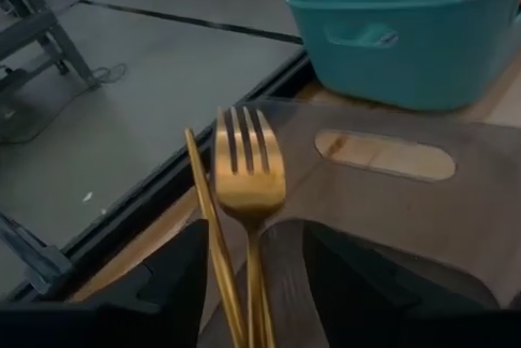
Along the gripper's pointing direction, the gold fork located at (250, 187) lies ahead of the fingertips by 0.019 m.
